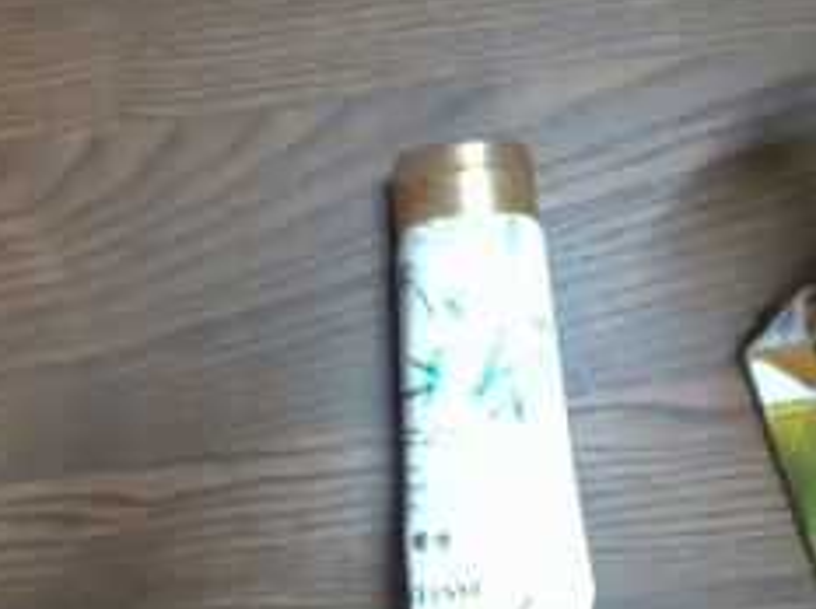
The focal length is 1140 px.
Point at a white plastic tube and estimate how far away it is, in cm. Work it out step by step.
Position in the image: (492, 502)
Endpoints: (407, 475), (571, 464)
Size in pixels = √((571 − 407)² + (475 − 464)²) = 164 px
Actual size ≈ 5.3 cm
Distance = focal length × actual size ÷ size in pixels = 1140 × 5.3 ÷ 164 = 36.8 cm
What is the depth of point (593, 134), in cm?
41.7
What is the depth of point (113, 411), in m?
0.40
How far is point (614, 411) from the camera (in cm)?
40.4
